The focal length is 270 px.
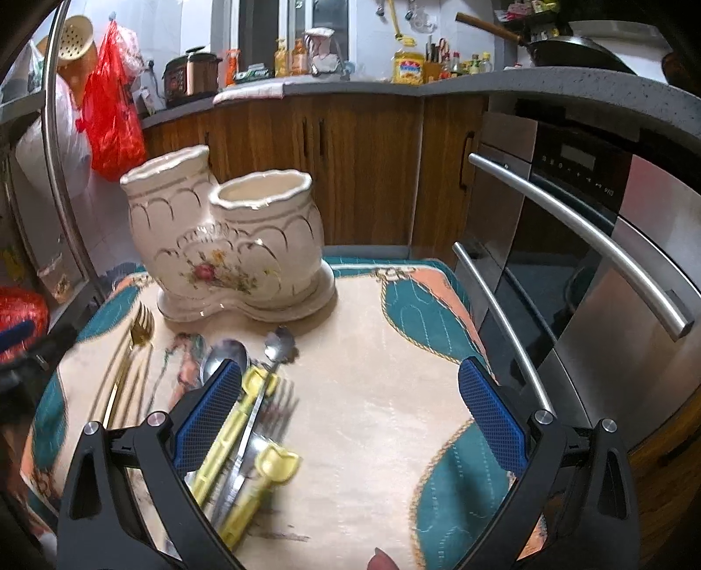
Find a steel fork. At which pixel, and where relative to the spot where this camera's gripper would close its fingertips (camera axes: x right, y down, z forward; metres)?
(276, 407), offset (-0.050, 0.047, 0.041)

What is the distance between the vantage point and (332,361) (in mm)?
204

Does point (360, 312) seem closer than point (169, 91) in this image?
Yes

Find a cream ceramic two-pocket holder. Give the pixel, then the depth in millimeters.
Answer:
[227, 246], 179 millimeters

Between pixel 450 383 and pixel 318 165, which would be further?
pixel 318 165

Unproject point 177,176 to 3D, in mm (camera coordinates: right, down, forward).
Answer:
(-122, -81, 154)

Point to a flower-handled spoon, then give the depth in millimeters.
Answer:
(280, 344), 203 millimeters

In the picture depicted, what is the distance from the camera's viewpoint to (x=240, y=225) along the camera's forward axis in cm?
17.2

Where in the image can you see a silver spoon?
(223,358)

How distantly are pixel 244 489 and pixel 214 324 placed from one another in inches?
6.10

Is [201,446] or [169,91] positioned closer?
[201,446]

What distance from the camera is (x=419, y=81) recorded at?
100.6cm

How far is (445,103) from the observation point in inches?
24.07

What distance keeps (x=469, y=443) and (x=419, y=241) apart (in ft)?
3.131

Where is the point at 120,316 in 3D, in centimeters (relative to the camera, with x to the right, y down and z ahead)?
(-26.5, 3.4, 23.2)

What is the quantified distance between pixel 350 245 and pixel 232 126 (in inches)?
28.30

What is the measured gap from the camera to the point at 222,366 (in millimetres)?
98

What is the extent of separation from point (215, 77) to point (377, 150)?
0.854 meters

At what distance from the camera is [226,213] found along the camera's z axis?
16.7 centimetres

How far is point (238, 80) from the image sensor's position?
1.115 meters

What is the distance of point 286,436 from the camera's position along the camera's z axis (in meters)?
0.154
